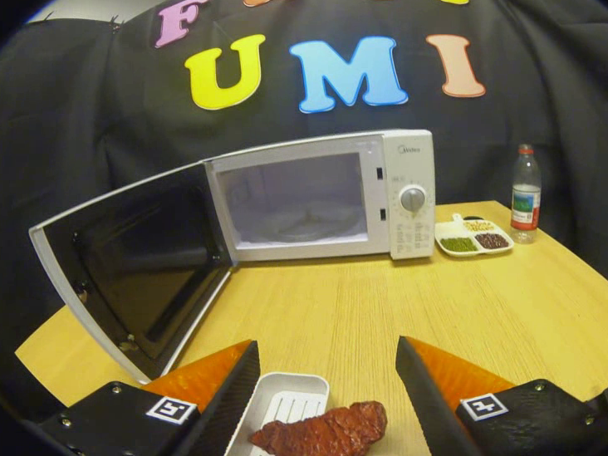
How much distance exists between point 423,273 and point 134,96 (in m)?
1.189

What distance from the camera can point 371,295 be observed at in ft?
1.210

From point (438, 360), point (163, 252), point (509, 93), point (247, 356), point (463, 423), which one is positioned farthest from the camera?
point (509, 93)

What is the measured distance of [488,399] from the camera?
0.056 metres

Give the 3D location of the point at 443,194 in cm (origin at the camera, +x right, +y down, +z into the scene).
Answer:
(43.1, -12.3, 76.1)

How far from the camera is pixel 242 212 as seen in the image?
0.511 metres

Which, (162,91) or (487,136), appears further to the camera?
(162,91)

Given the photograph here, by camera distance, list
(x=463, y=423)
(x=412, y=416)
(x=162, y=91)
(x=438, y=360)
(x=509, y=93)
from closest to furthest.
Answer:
(x=463, y=423) → (x=438, y=360) → (x=412, y=416) → (x=509, y=93) → (x=162, y=91)

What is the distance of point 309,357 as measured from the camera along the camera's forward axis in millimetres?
275

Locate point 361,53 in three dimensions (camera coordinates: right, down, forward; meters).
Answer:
(0.164, -0.638, 0.678)

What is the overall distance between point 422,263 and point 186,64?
3.480ft

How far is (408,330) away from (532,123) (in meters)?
0.847

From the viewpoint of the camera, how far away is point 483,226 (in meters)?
0.483

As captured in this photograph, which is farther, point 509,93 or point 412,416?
point 509,93

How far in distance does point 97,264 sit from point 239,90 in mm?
806

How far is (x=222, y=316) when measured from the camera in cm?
38.1

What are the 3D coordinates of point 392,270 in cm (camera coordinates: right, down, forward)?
(14.3, 7.8, 41.9)

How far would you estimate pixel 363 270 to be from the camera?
438mm

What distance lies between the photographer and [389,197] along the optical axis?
397mm

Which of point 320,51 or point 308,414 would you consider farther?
point 320,51

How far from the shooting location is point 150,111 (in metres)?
0.830

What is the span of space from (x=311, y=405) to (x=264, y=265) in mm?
341

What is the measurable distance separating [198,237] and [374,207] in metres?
0.300
